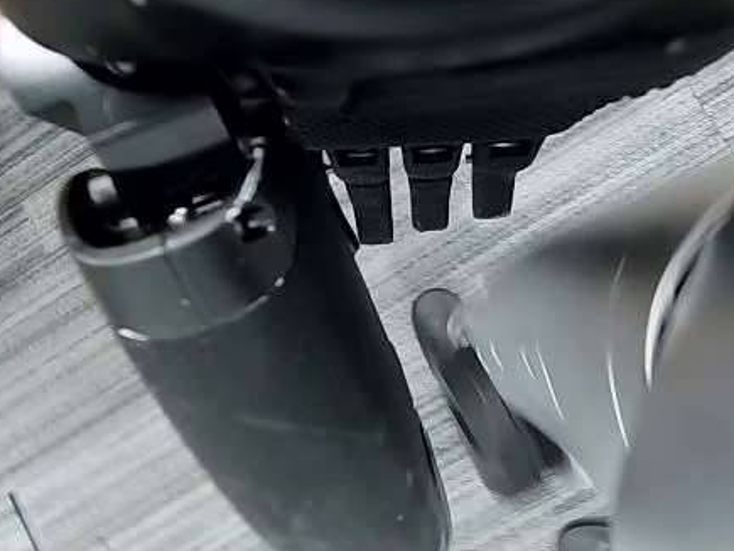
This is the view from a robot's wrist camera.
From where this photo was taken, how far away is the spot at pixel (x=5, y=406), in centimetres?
around 66.7 centimetres

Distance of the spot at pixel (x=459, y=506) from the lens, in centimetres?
around 56.0 centimetres

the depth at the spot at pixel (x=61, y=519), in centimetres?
around 64.7 centimetres

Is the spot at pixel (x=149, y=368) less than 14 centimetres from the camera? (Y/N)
Y

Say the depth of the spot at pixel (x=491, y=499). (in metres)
around 0.553 metres

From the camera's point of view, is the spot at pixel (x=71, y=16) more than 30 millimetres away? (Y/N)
Y

